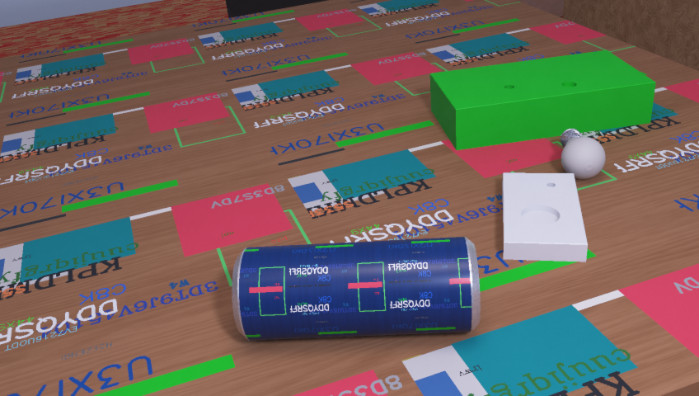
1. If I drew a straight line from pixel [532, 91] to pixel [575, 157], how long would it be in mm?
99 mm.
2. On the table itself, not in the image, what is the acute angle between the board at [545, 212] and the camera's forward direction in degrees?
13°.
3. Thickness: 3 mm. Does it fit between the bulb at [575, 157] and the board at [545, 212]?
Yep.
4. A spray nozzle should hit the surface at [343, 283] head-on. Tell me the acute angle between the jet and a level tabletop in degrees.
44°.
